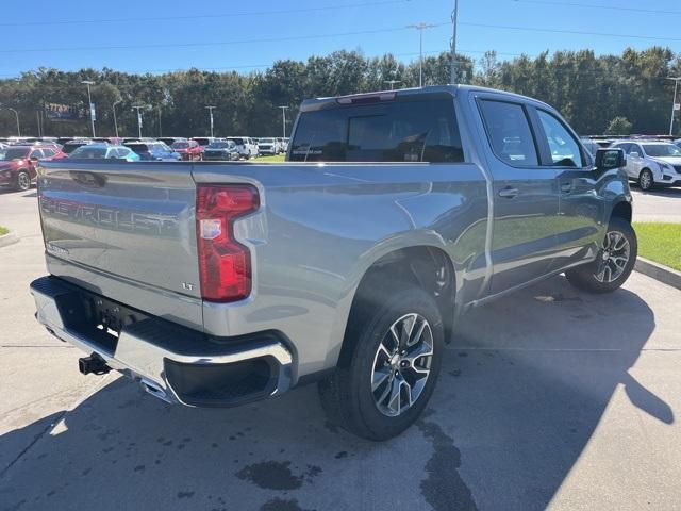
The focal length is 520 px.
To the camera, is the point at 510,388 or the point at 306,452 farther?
the point at 510,388

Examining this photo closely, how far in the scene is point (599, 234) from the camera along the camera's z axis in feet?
17.0

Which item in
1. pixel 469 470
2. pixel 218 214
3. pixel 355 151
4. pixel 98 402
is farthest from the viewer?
pixel 355 151

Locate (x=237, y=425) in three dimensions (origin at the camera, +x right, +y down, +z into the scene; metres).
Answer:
(-0.64, 1.06, 3.25)

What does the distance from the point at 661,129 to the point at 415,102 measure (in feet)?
264

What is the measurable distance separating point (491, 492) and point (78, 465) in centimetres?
219

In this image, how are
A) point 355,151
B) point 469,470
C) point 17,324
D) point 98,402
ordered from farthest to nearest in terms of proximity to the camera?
point 17,324 → point 355,151 → point 98,402 → point 469,470

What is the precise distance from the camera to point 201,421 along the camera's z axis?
3307mm

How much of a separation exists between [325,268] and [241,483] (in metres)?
1.23

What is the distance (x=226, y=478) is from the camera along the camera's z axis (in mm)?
2730

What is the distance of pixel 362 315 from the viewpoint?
2771 millimetres

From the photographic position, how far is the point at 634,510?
2488mm

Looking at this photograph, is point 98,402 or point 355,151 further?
point 355,151

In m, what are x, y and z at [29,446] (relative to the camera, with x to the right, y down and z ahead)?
(-1.79, 1.10, 3.00)

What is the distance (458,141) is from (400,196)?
101 cm

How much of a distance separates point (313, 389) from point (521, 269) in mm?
1848

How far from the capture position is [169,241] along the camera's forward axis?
225 centimetres

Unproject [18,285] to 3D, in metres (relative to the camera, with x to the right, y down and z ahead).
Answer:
(-3.92, 0.37, 6.34)

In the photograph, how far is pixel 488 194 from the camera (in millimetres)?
3490

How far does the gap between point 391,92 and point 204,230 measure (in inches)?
90.8

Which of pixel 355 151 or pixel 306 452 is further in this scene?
pixel 355 151

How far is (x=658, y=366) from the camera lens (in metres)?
4.05

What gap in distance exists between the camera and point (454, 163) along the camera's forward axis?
132 inches
